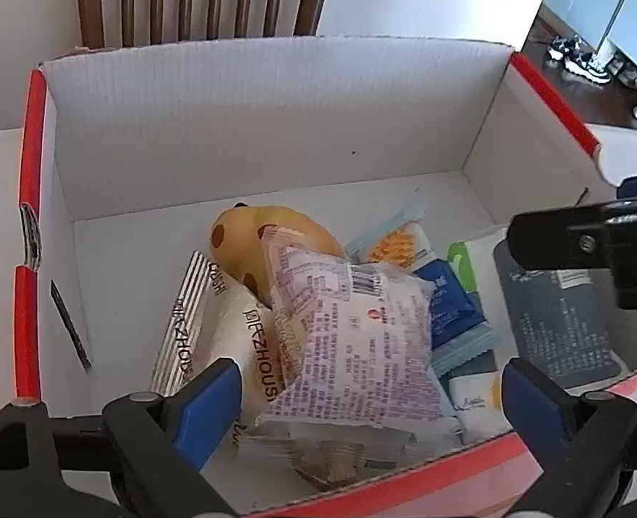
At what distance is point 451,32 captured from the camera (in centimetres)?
111.3

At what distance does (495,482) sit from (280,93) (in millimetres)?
234

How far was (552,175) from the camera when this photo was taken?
0.963 feet

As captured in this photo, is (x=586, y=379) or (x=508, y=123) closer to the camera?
(x=586, y=379)

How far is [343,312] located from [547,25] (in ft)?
9.401

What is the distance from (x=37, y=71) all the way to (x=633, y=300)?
0.254 m

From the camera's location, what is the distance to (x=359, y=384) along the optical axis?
0.610ft

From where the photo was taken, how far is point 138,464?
2.99 inches

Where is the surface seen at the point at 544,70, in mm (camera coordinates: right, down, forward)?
(1028, -870, 2222)

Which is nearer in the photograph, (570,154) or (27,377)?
(27,377)

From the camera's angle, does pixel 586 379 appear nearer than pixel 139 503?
No

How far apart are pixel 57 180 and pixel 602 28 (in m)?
2.688

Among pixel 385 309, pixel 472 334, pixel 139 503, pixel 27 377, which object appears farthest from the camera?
pixel 472 334

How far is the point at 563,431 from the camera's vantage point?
9.6cm

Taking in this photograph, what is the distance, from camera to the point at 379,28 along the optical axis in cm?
106.7

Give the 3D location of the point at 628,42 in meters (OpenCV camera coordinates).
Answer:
(1.436, -1.013, 2.077)

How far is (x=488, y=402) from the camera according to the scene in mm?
249

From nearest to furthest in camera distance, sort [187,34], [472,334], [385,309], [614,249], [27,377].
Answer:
[614,249], [27,377], [385,309], [472,334], [187,34]

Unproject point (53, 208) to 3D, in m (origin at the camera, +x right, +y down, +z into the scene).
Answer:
(-0.121, -0.022, 0.225)

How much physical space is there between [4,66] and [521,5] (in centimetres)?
112.5

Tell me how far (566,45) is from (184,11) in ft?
6.727

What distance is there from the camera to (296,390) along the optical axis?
183mm

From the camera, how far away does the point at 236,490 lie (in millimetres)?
224
